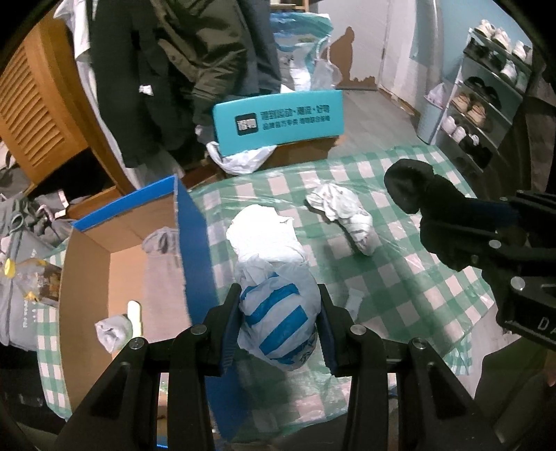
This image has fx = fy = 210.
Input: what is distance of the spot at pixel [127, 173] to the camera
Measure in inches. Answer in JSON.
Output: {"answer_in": 22.2}
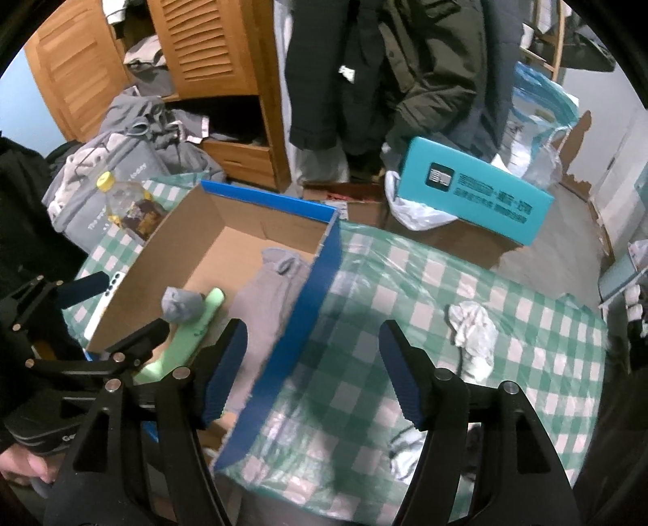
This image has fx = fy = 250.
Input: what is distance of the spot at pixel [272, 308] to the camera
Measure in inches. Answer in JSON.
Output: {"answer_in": 11.0}
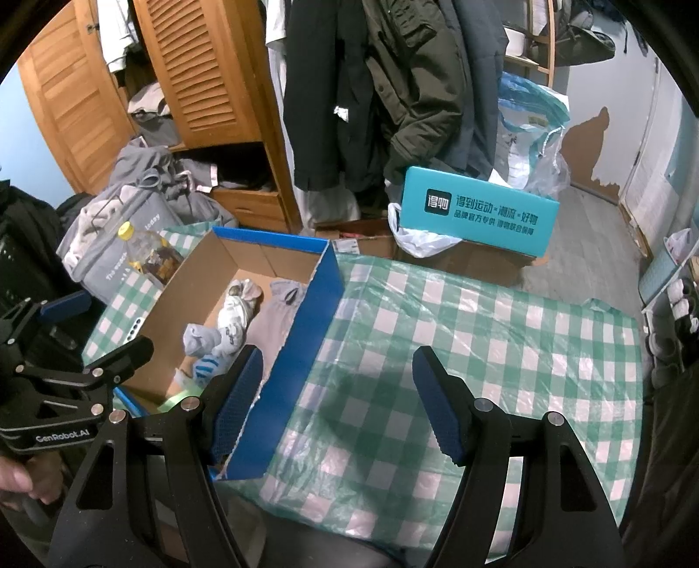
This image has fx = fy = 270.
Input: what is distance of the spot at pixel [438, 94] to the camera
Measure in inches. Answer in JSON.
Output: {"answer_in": 14.4}
